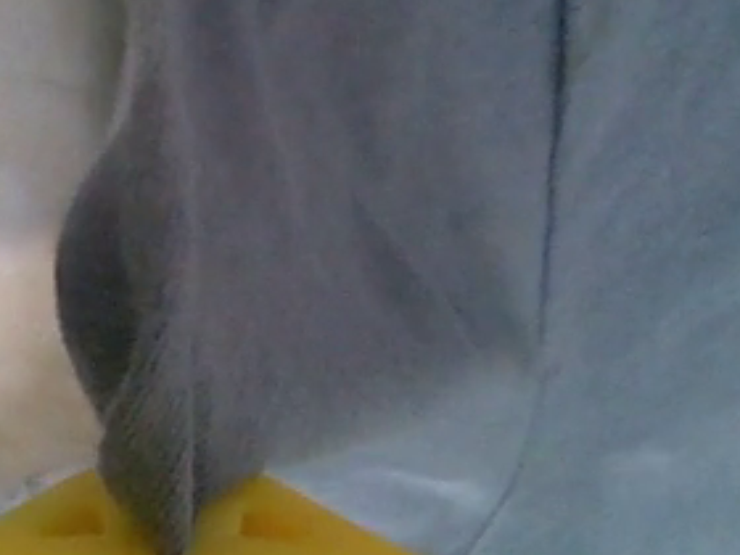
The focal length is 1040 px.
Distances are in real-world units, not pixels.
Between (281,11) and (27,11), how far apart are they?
0.039 meters

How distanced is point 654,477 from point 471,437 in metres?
0.079

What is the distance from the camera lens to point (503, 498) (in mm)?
263

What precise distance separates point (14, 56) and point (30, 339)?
53 mm

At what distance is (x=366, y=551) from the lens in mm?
80

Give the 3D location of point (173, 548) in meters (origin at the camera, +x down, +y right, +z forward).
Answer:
(0.020, -0.014, 0.077)

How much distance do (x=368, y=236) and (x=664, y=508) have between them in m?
0.157

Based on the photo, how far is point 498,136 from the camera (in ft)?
0.640

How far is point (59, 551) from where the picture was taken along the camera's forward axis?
0.075m

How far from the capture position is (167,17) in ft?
0.464

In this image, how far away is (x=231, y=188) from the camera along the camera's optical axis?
159mm

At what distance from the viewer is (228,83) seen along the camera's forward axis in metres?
0.153

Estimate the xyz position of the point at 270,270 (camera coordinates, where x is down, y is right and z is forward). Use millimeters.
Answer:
(-1, -16, 171)

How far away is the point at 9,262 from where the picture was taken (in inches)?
6.35

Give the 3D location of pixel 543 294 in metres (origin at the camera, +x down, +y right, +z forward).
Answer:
(0.003, 0.034, 0.224)

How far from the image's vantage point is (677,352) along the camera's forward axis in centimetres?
26.1
